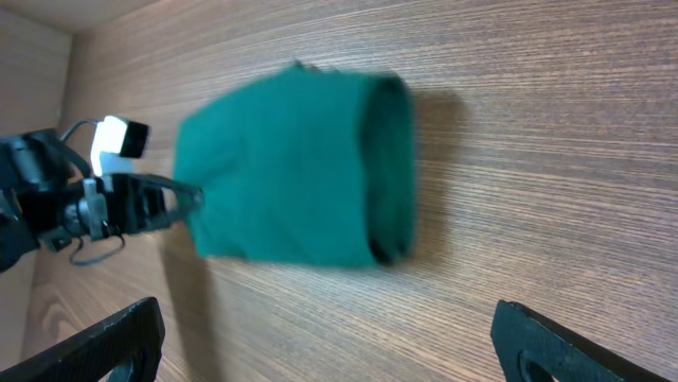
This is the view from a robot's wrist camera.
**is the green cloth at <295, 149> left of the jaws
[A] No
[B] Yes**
[B]

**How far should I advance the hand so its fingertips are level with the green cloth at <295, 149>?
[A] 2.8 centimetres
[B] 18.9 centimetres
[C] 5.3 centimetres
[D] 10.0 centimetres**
[B]

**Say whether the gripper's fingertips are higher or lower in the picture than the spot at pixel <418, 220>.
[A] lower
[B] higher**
[A]

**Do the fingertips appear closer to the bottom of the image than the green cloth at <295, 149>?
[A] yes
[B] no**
[A]

